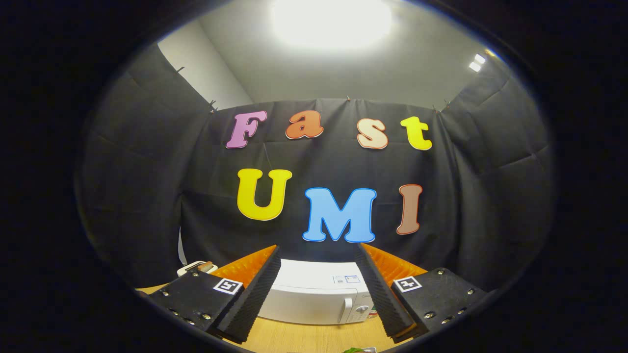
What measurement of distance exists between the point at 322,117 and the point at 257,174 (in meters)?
0.537

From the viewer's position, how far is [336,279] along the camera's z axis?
0.456 m

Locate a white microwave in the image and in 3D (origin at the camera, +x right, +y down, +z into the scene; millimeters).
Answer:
(314,294), at (-12, 366, 352)

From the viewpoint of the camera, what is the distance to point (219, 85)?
4.576 ft

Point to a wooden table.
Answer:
[304, 339]

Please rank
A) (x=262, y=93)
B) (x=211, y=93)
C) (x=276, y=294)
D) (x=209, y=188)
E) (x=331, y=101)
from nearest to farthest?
(x=276, y=294)
(x=209, y=188)
(x=331, y=101)
(x=211, y=93)
(x=262, y=93)

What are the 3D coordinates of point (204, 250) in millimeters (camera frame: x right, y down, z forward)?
(-694, 475, 707)

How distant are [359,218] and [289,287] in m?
0.466

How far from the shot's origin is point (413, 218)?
0.697 m

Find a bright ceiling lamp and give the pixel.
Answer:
[329,19]

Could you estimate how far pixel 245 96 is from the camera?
207.1cm

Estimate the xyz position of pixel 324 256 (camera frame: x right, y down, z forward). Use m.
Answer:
(0.028, 0.399, 0.683)

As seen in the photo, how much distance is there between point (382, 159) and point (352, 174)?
0.194 meters

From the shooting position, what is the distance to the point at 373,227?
701mm

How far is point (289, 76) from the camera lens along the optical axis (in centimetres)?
179.9

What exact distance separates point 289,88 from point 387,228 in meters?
2.476

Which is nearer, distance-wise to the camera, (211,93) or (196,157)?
(196,157)

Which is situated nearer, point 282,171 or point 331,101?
point 282,171

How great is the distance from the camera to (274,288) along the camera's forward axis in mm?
362

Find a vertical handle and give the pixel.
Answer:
(347,309)

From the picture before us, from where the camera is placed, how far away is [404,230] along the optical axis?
688mm
